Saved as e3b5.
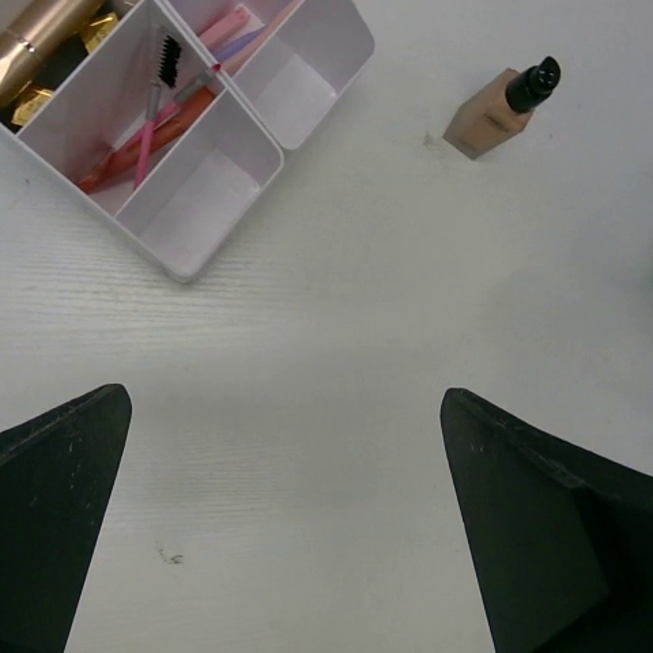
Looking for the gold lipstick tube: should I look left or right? left
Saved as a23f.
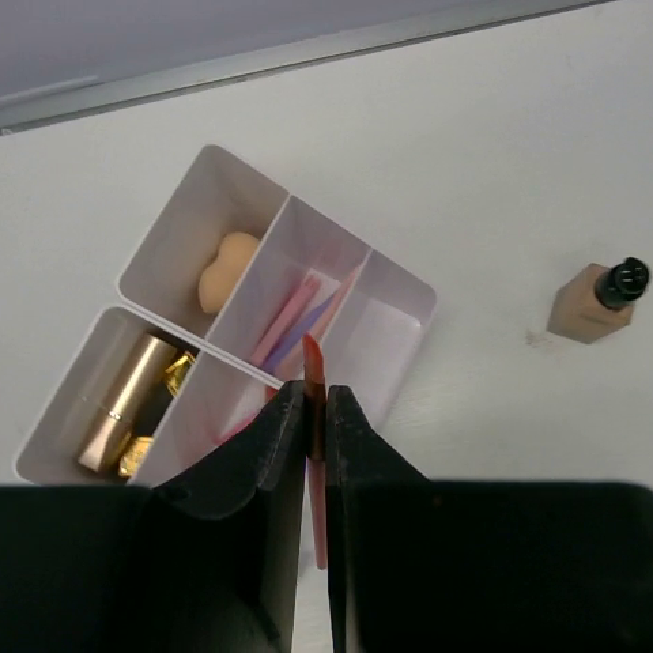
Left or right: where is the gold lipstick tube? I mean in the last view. left
